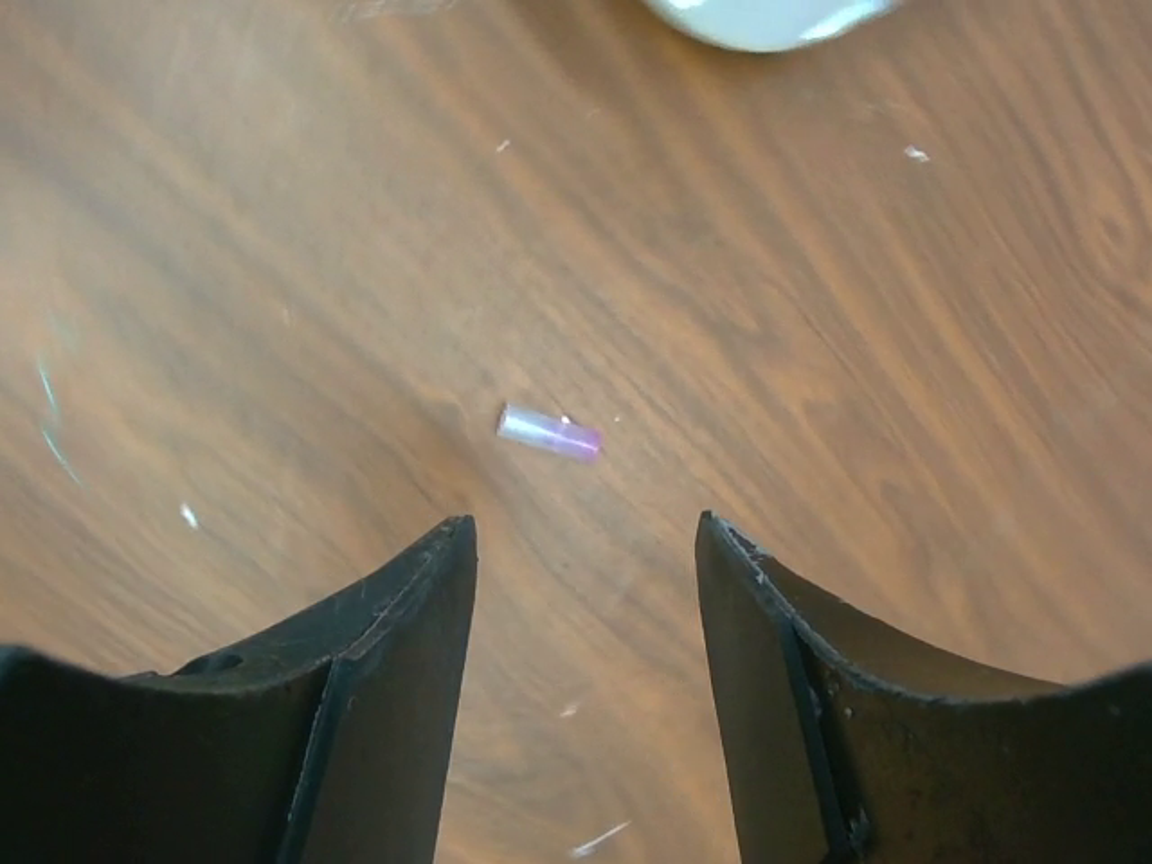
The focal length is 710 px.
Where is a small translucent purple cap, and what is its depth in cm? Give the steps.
Location: (537, 431)
Edge pixels: (501, 419), (598, 448)
Span in pixels = sqrt((598 - 501)^2 + (448 - 419)^2) = 101 px
True span ≈ 3.9 cm
Depth = focal length * true span / span in pixels = 710 * 3.9 / 101 = 27.4 cm
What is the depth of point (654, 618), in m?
0.299
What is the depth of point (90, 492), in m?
0.238
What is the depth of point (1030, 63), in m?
0.322
